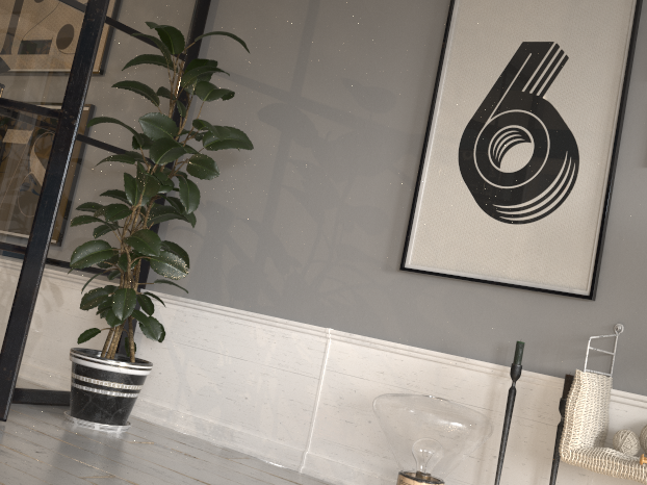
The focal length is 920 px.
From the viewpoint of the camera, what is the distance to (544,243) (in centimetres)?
342

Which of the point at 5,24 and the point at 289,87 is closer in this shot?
the point at 5,24

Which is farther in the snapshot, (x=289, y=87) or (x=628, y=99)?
(x=289, y=87)

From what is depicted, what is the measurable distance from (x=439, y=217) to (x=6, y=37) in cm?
188

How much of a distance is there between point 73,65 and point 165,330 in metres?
1.43

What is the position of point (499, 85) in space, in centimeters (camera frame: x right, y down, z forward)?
(71, -63, 365)

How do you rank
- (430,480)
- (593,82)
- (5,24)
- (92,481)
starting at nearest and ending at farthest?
1. (92,481)
2. (430,480)
3. (593,82)
4. (5,24)

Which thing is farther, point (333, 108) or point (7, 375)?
point (333, 108)

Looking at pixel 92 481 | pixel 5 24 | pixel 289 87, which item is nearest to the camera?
pixel 92 481

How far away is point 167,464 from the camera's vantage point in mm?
3436

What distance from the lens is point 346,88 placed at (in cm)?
412

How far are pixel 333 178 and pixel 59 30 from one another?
1.31 m

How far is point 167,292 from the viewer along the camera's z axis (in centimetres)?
453

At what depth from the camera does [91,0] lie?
368 centimetres

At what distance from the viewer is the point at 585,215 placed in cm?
335

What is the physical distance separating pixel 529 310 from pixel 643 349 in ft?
1.42

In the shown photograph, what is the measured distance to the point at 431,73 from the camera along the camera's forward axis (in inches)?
153

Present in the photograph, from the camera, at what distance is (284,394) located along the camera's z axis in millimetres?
4014

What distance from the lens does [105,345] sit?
13.1ft

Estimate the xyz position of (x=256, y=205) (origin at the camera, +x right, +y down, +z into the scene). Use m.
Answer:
(-0.31, -0.17, 4.31)

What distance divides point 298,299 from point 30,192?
122 centimetres

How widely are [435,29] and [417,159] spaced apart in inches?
22.7

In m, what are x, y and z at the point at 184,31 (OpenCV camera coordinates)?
(-0.71, -1.08, 4.65)
